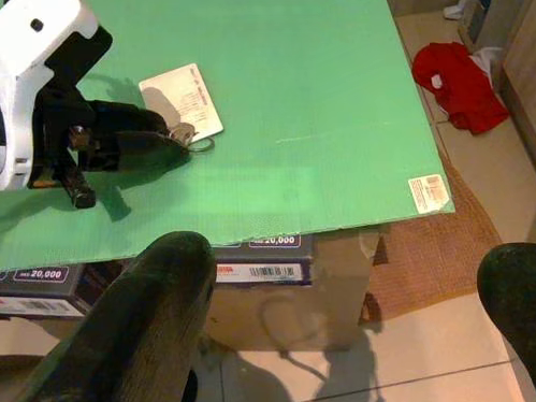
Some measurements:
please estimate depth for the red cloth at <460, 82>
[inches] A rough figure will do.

39 inches.

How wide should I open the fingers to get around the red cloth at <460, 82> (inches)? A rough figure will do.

5 inches.

